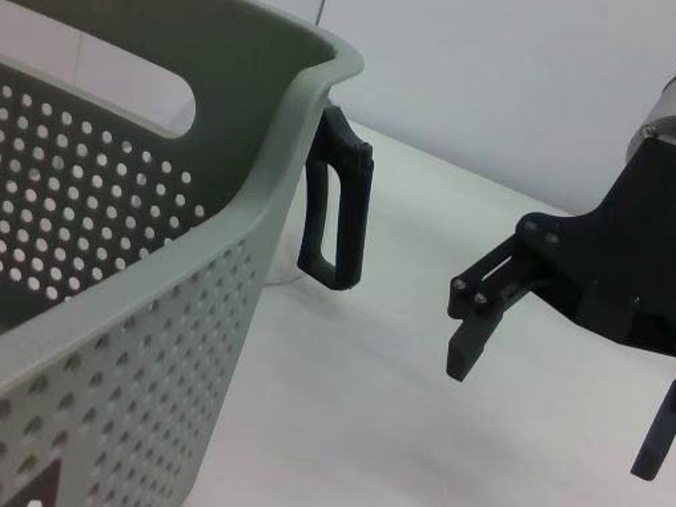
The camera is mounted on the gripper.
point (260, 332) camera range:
47 cm.
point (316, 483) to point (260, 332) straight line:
12 cm.
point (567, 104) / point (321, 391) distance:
50 cm.
